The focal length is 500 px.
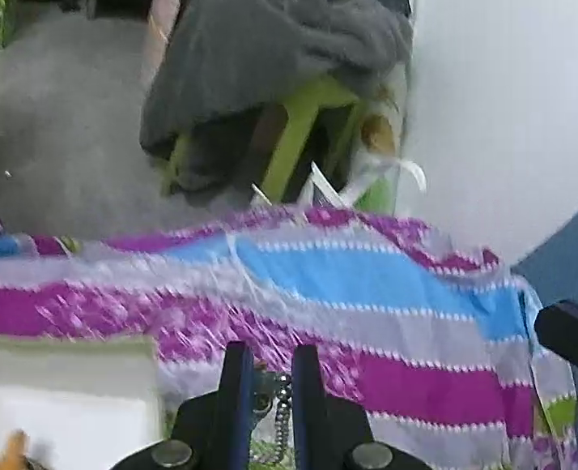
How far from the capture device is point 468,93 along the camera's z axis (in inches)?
31.53

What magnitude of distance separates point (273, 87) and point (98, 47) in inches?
36.17

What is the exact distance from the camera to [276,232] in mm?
544

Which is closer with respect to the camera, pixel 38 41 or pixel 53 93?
pixel 53 93

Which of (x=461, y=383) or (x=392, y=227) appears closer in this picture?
(x=461, y=383)

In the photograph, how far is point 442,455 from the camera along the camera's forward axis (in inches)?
17.21

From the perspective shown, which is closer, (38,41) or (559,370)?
(559,370)

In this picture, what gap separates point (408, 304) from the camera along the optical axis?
1.697 ft

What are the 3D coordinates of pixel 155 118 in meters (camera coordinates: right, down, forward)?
(-0.276, -0.240, 0.986)

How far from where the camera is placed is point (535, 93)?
2.118 ft

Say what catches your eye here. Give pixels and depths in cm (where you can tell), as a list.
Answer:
- silver chain (278, 415)
- striped cloth (361, 332): 47.9 cm

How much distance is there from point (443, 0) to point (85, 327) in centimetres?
85.8

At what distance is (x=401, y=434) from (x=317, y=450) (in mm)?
386

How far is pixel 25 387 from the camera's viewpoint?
33.6cm

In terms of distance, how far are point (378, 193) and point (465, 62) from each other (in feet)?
0.940

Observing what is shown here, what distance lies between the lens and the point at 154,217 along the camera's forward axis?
1.038m

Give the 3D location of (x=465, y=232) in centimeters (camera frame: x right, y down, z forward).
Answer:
(29.6, -0.4, 80.3)

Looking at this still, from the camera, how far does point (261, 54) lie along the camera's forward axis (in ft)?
2.372
